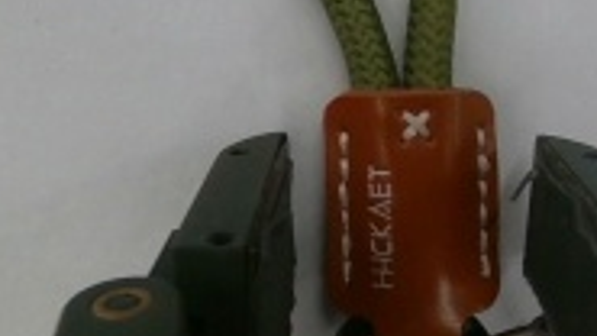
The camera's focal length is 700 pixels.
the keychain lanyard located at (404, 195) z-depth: 4 in
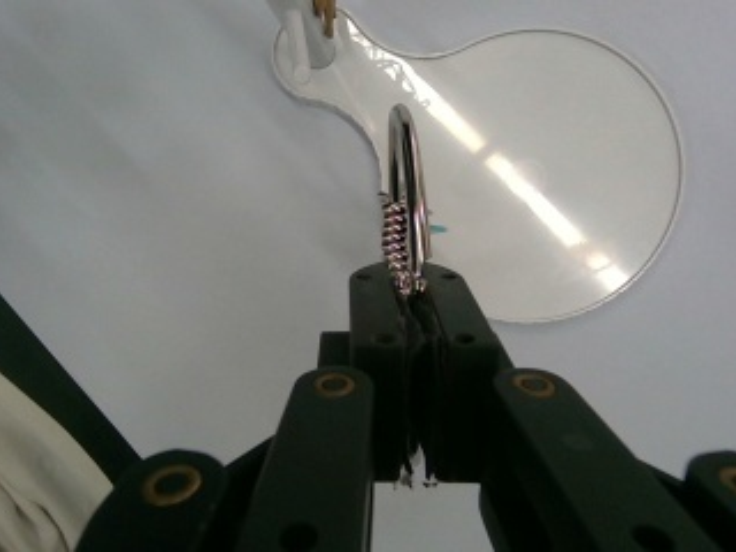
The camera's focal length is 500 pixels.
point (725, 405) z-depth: 12 in
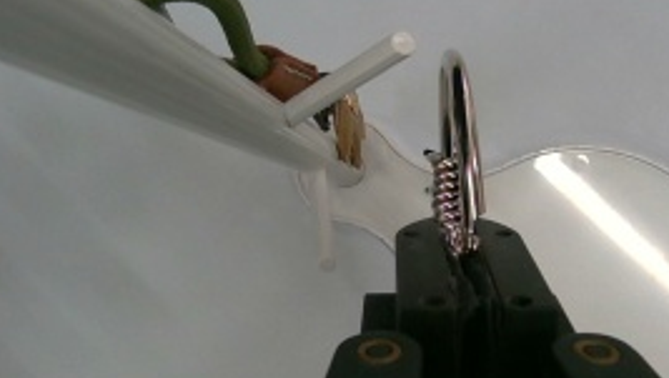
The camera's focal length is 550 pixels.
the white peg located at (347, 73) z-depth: 6 in
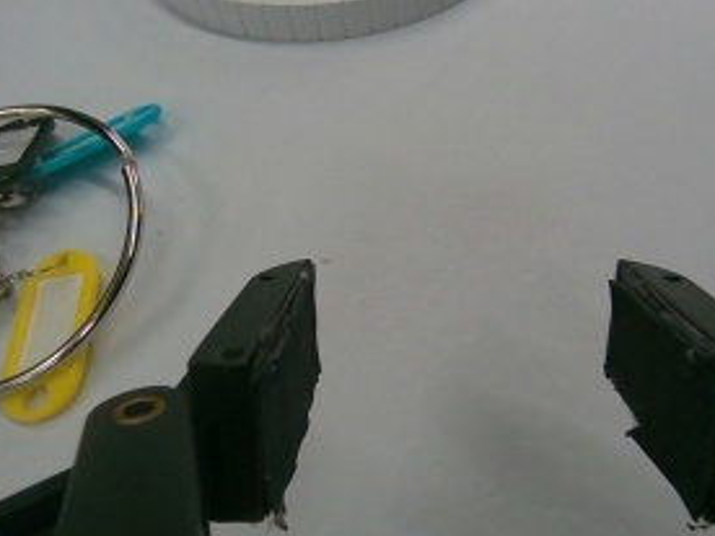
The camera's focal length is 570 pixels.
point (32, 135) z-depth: 8 in
